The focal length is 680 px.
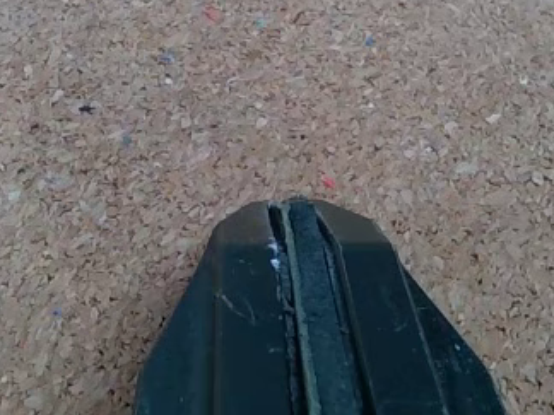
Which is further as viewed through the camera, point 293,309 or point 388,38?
point 388,38

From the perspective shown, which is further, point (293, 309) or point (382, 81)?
point (382, 81)

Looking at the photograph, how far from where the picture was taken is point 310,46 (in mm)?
129

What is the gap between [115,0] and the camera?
5.10 inches

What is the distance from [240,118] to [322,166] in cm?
1.7

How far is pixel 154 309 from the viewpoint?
3.86 inches

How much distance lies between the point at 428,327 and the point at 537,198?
0.181 ft

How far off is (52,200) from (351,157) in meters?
0.050

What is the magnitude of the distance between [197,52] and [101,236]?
0.042 m

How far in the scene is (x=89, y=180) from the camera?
108 mm

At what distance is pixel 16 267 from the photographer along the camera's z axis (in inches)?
3.89

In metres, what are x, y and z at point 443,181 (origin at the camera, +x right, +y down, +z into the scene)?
(0.028, -0.004, 0.116)

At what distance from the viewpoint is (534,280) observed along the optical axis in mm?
109

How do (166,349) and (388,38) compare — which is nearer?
(166,349)

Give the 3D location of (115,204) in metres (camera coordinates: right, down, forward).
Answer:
(-0.026, -0.001, 0.106)

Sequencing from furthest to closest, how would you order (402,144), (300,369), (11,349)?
1. (402,144)
2. (11,349)
3. (300,369)

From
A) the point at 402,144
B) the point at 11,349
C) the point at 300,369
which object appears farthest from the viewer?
the point at 402,144

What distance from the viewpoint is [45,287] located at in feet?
0.321

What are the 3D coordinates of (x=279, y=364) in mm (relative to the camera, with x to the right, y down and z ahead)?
(0, 15, 65)

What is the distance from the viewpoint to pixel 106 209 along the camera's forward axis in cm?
10.6

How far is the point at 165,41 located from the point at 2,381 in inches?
2.65

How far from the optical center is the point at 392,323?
69 millimetres

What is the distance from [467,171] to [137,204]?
56mm
